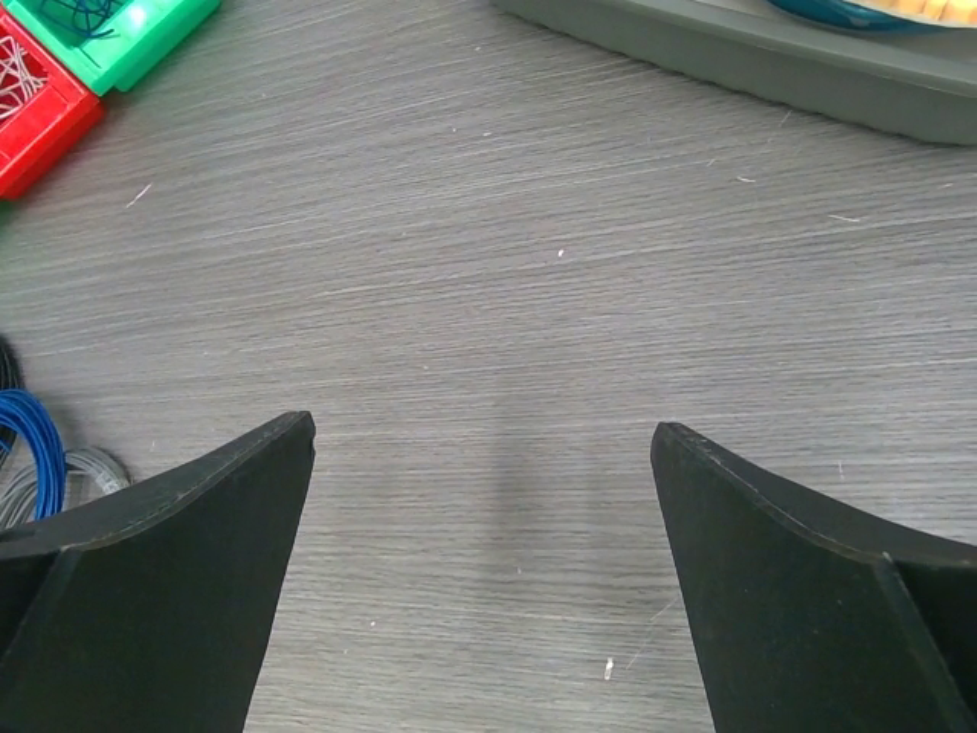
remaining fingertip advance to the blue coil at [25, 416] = 12 centimeters
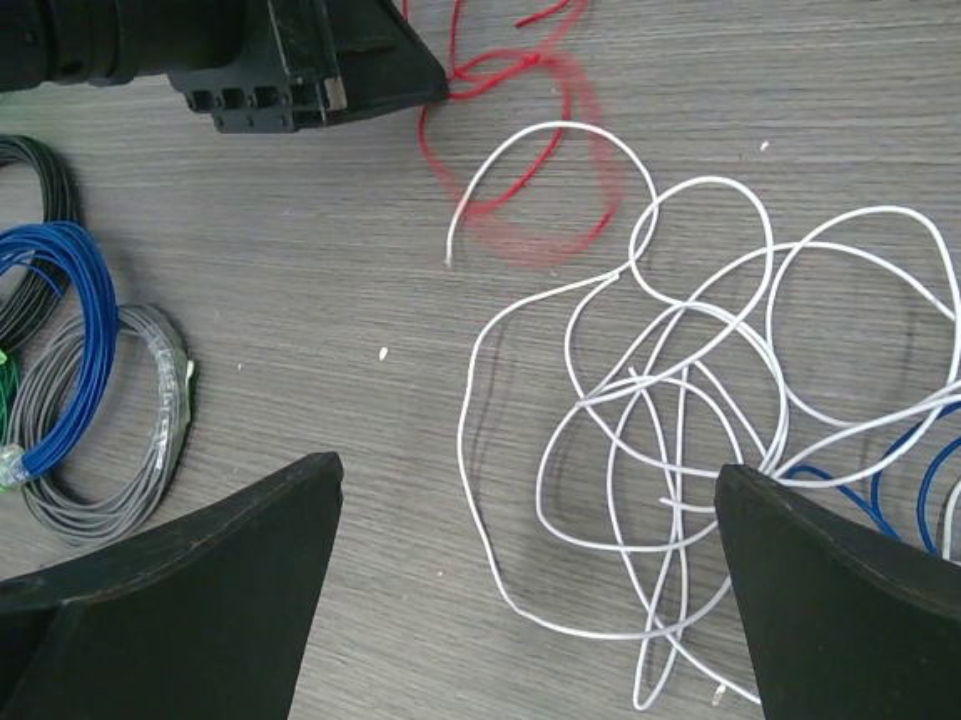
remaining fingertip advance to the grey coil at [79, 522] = 8 centimeters
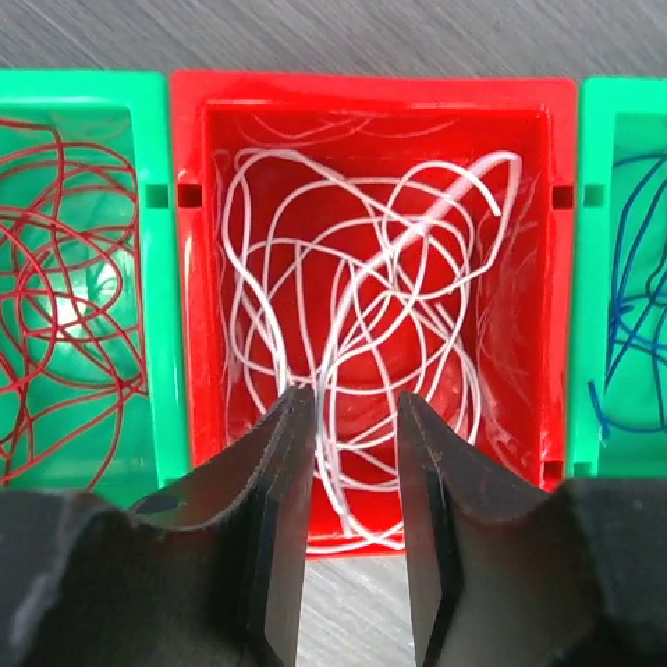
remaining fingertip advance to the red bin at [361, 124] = 8 centimeters
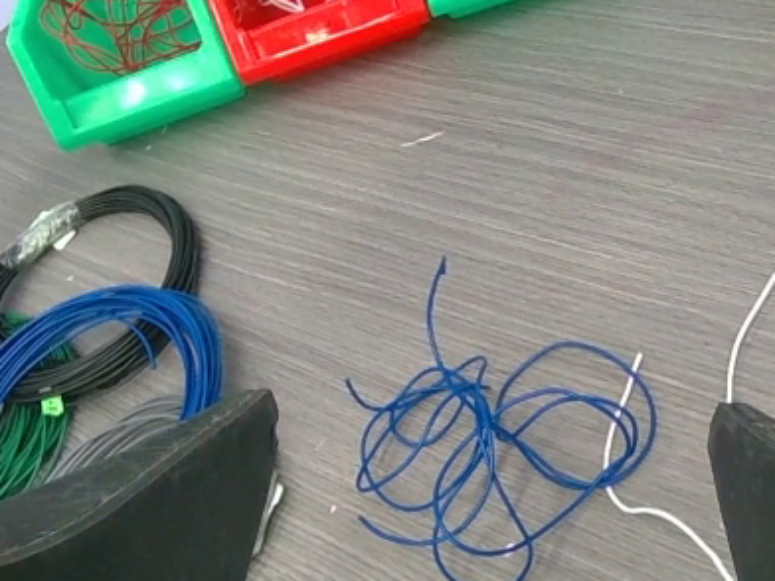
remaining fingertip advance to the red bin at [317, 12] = 35 centimeters
